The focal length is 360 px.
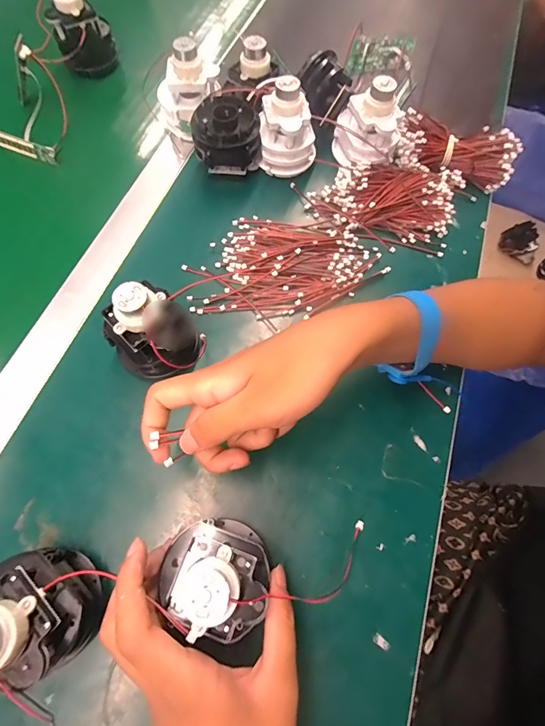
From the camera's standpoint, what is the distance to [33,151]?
415 mm

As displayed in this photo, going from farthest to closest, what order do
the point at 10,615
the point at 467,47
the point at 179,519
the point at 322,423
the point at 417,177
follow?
the point at 467,47 → the point at 417,177 → the point at 322,423 → the point at 179,519 → the point at 10,615

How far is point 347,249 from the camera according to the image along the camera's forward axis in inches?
14.81

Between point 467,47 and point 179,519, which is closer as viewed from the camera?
point 179,519

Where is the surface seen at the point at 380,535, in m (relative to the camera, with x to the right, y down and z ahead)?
(0.083, 0.133, 0.280)

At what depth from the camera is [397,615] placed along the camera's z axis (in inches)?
10.15

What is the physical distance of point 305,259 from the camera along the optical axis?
1.182 feet

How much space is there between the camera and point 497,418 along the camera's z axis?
0.730m

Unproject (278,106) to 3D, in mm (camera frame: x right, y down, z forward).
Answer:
(6, -255, 360)

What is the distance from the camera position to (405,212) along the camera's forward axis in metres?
0.383

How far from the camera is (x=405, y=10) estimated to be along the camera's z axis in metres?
0.591

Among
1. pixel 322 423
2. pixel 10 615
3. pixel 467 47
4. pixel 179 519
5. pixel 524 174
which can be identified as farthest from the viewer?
pixel 524 174

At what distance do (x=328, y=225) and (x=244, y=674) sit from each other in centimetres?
37.8

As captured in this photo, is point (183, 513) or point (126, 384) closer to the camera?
point (183, 513)

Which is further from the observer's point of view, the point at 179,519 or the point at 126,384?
the point at 126,384

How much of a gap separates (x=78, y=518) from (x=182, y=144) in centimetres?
41.5

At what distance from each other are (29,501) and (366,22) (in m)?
0.890

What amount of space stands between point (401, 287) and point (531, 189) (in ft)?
2.602

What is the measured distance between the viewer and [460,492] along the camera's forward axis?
0.427 metres

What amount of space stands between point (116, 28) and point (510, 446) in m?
1.599

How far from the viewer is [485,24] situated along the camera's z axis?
0.551 metres

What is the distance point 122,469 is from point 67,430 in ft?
0.183

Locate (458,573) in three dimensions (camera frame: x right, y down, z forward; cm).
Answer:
(19.1, 21.7, 37.1)
